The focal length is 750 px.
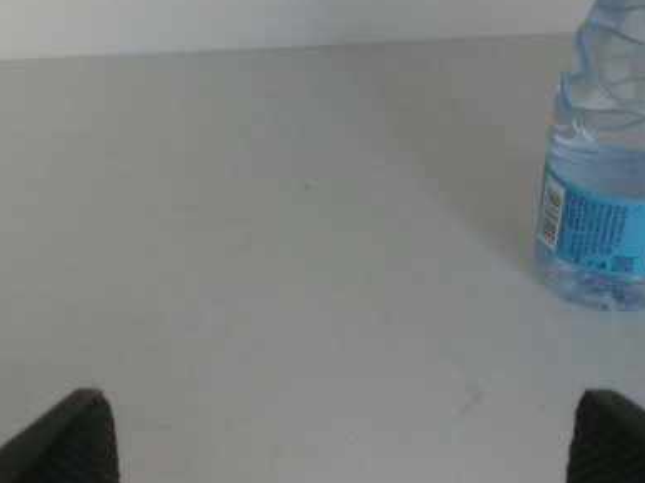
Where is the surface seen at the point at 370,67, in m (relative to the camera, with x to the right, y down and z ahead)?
(0.037, -0.134, 0.578)

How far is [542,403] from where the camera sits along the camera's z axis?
11.93 inches

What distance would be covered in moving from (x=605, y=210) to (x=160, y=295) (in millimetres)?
205

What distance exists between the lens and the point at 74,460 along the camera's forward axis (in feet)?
0.322

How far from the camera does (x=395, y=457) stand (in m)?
0.284

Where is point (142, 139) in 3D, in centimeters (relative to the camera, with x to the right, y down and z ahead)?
(-11.9, -6.8, 49.7)

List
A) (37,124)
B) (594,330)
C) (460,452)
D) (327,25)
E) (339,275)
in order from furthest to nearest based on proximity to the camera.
(327,25) > (37,124) > (339,275) > (594,330) > (460,452)

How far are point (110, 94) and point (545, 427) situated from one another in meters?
0.403

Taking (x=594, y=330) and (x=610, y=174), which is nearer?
(x=610, y=174)

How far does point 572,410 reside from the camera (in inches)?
11.79

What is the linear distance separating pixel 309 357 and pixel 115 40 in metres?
0.393

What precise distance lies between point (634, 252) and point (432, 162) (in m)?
0.167

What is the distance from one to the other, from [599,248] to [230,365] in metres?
0.163

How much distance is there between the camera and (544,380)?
12.31 inches

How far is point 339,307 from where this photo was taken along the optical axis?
353 mm

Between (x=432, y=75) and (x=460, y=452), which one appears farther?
(x=432, y=75)

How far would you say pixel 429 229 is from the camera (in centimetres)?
40.3

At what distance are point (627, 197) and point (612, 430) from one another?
0.714 feet

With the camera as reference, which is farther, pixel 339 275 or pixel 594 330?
pixel 339 275

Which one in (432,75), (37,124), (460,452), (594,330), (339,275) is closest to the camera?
(460,452)

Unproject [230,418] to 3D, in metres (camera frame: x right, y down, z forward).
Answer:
(-0.037, 0.071, 0.302)

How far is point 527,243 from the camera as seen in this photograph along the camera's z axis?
38.9 cm

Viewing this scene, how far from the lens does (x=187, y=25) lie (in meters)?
0.606
